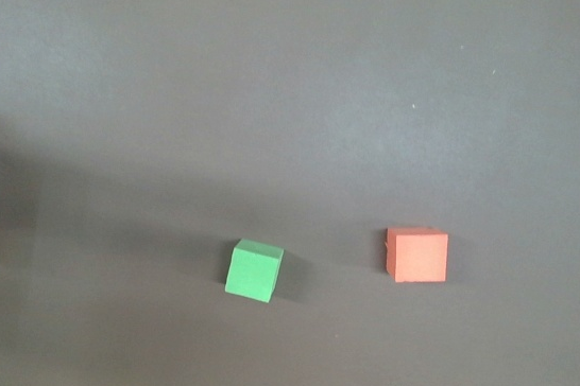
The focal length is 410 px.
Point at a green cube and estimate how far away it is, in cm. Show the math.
Location: (254, 264)
Edge pixels: (246, 297), (260, 243)
Size in pixels = √((260 − 246)² + (297 − 243)²) = 56 px
True size ≈ 7.6 cm
Depth = focal length × true size / size in pixels = 410 × 7.6 / 56 = 55.6 cm
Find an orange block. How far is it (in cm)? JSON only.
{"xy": [418, 250], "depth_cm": 49.4}
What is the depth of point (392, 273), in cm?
51.9
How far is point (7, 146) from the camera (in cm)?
57.1
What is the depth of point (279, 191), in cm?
55.4
